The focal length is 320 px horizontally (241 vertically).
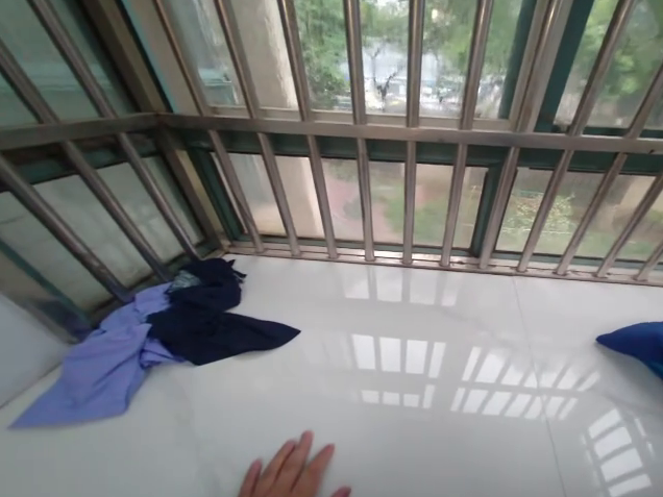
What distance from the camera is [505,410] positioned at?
4.059 feet

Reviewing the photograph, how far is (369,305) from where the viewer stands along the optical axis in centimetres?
104.9

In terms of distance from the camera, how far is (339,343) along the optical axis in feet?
4.167

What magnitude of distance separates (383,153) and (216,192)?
0.484 metres

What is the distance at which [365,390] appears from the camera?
155.8 cm

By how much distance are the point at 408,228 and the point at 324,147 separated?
0.292 m

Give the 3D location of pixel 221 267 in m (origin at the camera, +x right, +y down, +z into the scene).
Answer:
(-0.251, 0.063, 0.895)

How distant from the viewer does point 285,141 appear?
80.0 centimetres

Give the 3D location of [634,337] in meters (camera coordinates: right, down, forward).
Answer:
(0.543, 0.215, 0.457)

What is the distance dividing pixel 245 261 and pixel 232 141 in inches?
15.41

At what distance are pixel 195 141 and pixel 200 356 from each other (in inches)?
22.99

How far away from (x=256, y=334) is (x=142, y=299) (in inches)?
10.76

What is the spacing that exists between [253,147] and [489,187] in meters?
0.540

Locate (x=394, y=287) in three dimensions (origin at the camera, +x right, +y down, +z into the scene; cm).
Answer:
(19.0, 15.2, 94.8)

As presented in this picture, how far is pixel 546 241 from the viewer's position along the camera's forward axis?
3.833 m

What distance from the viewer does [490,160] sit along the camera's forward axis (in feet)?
2.036

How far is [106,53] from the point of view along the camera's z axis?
2.300 ft

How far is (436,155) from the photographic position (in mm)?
628
